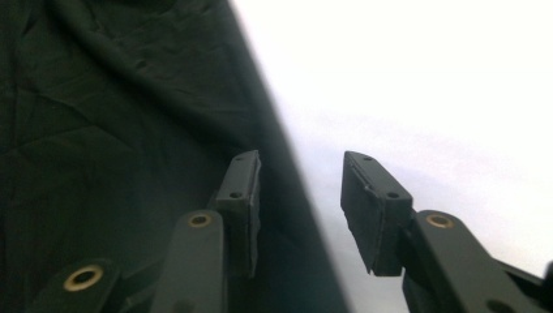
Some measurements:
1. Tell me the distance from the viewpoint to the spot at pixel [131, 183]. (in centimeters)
I'd say 16.4 cm.
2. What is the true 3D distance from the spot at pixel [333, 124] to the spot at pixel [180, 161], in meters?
Straight line: 0.094 m.
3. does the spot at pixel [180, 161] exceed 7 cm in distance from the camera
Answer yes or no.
Yes.
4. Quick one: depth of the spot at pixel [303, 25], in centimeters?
It's 21.8 cm away.
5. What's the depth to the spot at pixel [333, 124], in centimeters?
It's 16.9 cm away.
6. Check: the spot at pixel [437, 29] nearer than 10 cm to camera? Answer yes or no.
No.
